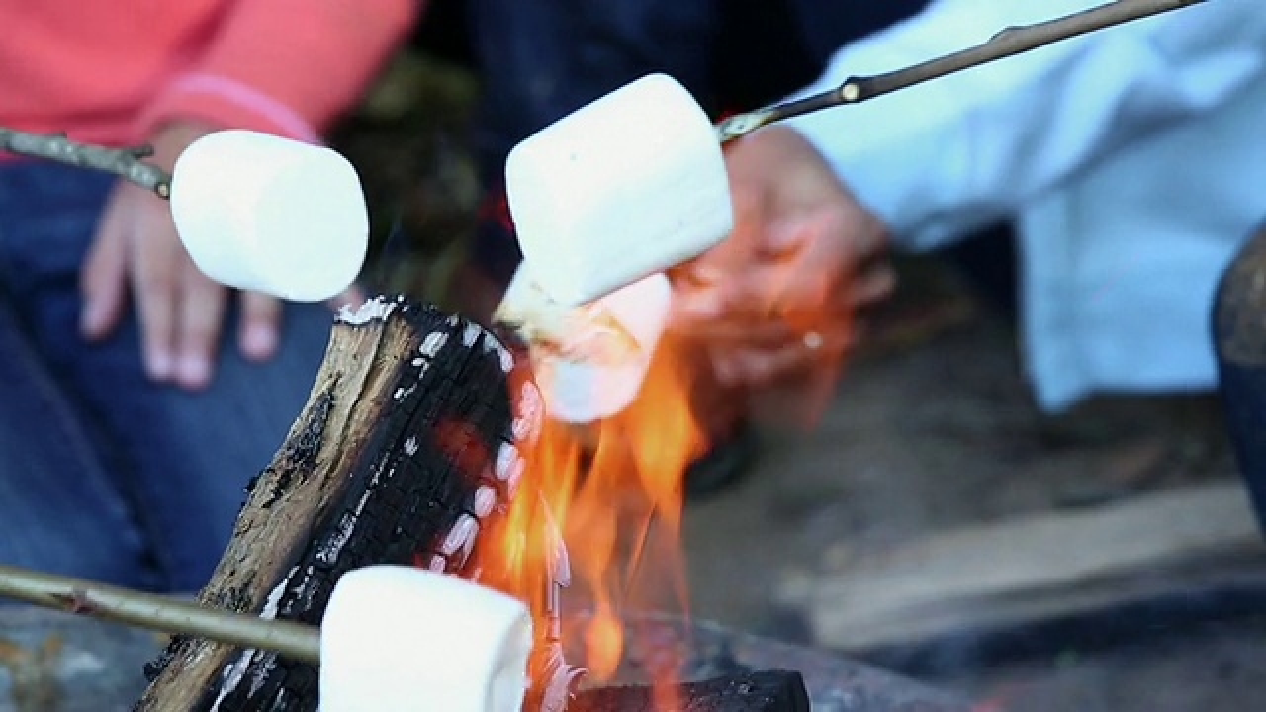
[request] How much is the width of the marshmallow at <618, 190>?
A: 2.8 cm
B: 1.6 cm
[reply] A
